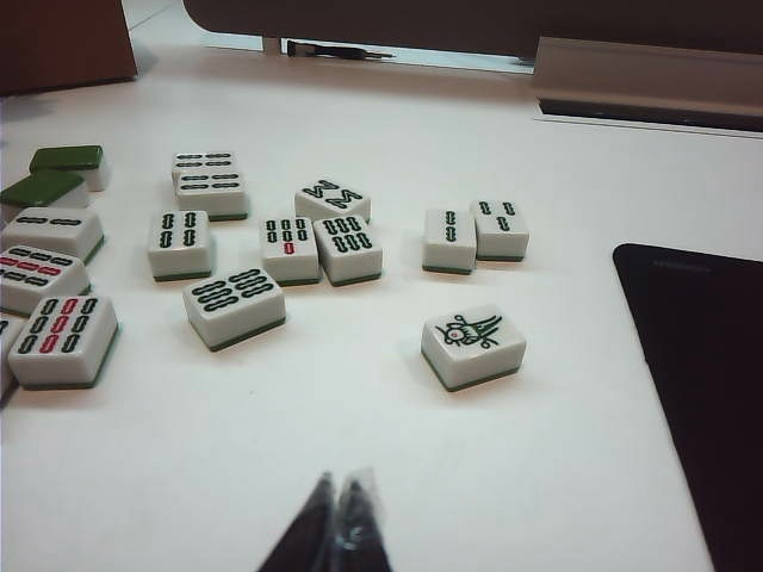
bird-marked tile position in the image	(473,346)
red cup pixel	red cup not found
